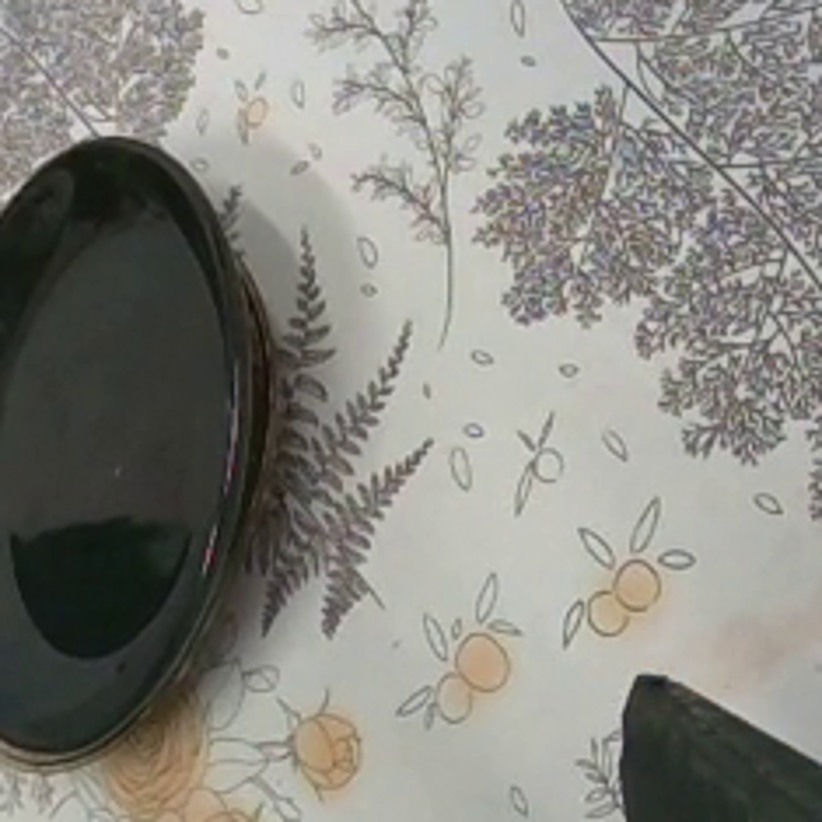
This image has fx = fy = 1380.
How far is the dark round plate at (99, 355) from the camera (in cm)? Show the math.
Real size ≈ 14.6 cm
Edges: (60, 759), (121, 143)
Size in the image = √((121 - 60)² + (759 - 143)²) = 619 px
Distance = focal length × real size / size in the image = 1380 × 14.6 / 619 = 32.5 cm
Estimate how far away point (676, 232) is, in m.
0.262
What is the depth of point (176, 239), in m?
0.314
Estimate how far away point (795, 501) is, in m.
0.239
